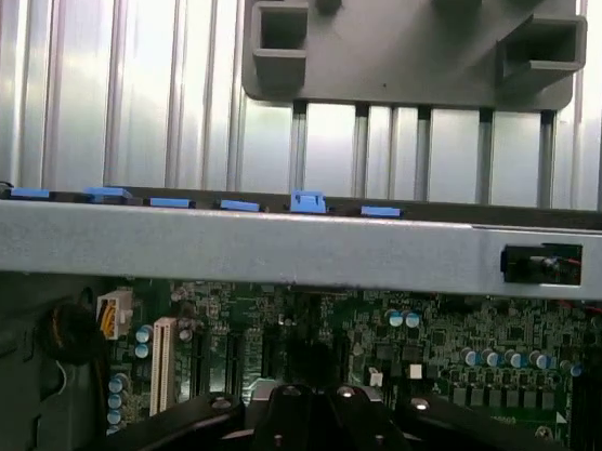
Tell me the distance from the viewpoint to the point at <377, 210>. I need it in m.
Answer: 0.125 meters
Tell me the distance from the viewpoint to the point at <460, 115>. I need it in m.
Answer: 0.277 meters
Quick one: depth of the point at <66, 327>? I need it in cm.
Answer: 19.5 centimeters
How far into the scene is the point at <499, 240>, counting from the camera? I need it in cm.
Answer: 10.3 centimeters
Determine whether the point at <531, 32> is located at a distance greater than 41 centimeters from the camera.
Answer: no
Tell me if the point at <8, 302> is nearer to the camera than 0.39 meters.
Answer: yes
